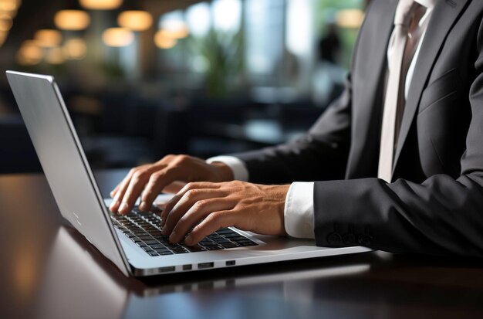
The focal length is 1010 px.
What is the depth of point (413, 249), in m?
1.24
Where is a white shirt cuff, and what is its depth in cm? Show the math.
Pixel: (299, 211)
Edges: (299, 237), (300, 182)
Apparent size = √((300 - 299)² + (237 - 182)²) = 55 px
Physical size ≈ 6.8 cm
Depth = focal length × physical size / apparent size = 1010 × 6.8 / 55 = 124.9 cm
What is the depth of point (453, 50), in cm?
147.7
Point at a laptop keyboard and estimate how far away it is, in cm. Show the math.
Pixel: (161, 242)
Edges: (113, 224), (257, 244)
Apparent size = √((257 - 113)² + (244 - 224)²) = 145 px
Physical size ≈ 17.9 cm
Depth = focal length × physical size / apparent size = 1010 × 17.9 / 145 = 124.7 cm
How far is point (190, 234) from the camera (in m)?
1.19
